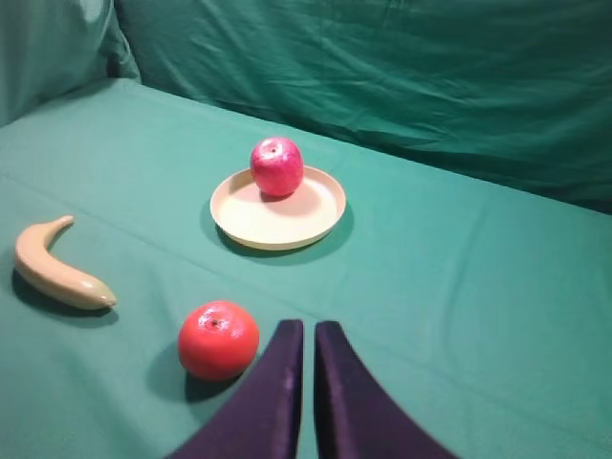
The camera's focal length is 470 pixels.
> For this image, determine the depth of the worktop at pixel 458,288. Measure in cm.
I'd say 55.2 cm.
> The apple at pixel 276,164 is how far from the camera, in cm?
Roughly 64.0 cm.
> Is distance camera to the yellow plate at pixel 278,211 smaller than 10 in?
Nope.
